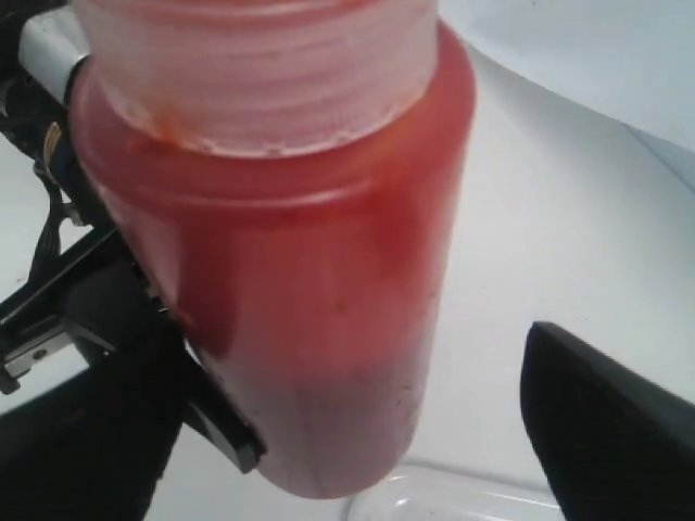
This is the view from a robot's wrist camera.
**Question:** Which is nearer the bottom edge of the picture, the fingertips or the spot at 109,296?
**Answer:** the fingertips

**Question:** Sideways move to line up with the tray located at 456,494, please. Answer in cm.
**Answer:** 5.9 to the right

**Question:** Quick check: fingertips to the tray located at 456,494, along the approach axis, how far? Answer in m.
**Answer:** 0.125

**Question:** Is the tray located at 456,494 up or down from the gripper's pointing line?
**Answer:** down

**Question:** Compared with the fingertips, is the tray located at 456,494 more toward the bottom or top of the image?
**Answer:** bottom

